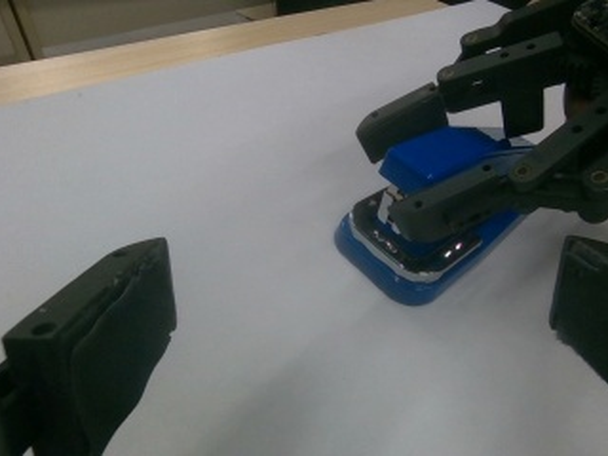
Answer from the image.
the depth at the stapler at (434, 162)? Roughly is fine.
6 inches
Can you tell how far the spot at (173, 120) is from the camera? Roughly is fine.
10 inches
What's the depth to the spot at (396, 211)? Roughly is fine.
6 inches
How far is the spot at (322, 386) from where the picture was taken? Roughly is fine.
6 inches
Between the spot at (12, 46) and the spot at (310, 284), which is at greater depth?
the spot at (12, 46)
